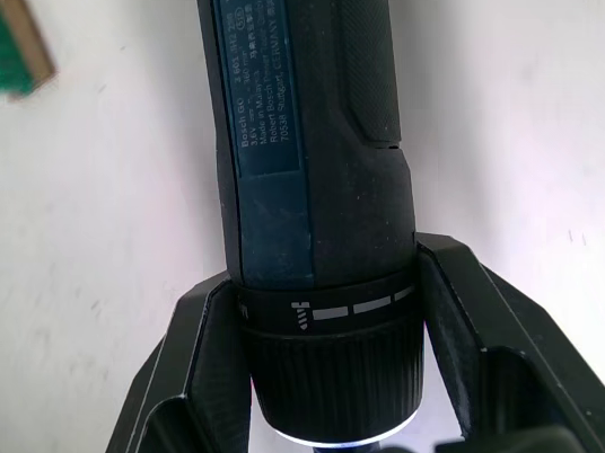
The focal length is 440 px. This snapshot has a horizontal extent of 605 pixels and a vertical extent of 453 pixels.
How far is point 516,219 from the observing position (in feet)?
0.377

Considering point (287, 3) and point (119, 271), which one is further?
point (119, 271)

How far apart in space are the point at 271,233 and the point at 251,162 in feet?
0.042

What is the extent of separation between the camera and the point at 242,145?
78 mm

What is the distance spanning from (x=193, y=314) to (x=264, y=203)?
2.3 cm

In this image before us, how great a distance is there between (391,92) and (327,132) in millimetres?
16

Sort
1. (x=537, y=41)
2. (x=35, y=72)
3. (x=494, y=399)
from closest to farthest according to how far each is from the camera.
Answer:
(x=494, y=399) < (x=537, y=41) < (x=35, y=72)

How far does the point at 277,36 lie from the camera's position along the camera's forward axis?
0.237 feet

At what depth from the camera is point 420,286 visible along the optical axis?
3.37 inches

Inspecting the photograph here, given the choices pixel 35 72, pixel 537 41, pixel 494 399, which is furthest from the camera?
pixel 35 72

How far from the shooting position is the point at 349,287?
0.252 feet

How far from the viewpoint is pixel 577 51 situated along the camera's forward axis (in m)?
0.100

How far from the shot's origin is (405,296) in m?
0.082

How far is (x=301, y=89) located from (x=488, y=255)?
75 millimetres

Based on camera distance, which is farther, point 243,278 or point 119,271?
point 119,271

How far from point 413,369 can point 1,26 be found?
16.1 cm

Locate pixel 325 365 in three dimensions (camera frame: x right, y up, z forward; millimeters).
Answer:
(4, -25, 80)

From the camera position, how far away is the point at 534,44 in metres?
0.103

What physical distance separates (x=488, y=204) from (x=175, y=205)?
9.8cm

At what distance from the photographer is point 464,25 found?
0.348 ft

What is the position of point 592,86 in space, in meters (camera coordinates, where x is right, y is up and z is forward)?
(0.066, 0.032, 0.101)

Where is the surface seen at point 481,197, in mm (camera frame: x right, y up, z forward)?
(47, 8, 116)
